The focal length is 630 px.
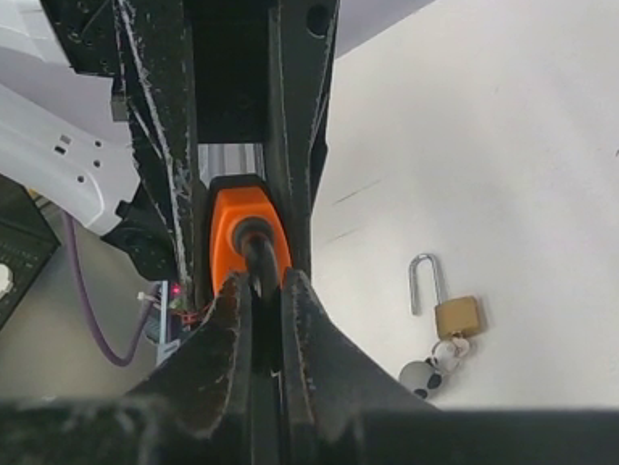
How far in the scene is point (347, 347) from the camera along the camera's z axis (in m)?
0.098

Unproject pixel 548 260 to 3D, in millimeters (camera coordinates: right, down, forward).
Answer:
(166, 19, 448)

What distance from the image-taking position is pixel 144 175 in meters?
0.216

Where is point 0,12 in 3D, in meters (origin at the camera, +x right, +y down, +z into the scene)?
(-0.158, -0.113, 0.308)

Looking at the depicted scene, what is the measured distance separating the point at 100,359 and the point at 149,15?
0.547 meters

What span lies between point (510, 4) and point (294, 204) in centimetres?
52.3

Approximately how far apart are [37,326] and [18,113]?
37.6 centimetres

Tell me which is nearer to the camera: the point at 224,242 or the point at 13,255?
the point at 224,242

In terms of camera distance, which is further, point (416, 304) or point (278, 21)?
point (416, 304)

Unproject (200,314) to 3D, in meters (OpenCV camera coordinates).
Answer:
(-0.030, 0.022, 0.174)

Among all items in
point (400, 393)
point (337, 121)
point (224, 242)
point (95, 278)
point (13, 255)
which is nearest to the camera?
point (400, 393)

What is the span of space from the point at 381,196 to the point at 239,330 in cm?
47.1

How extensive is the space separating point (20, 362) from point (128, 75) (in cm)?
63.1

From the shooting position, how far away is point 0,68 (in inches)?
29.77

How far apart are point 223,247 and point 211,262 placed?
1.1 cm

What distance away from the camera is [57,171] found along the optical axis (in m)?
0.462

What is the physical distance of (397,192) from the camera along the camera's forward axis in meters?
0.559

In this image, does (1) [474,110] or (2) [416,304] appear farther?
(1) [474,110]

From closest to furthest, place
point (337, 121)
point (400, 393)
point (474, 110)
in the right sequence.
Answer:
1. point (400, 393)
2. point (474, 110)
3. point (337, 121)

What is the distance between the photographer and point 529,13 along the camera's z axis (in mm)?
588

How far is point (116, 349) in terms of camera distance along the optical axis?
65.1 cm

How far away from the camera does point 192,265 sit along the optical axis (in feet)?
0.561

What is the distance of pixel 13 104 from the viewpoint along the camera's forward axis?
45.0 centimetres
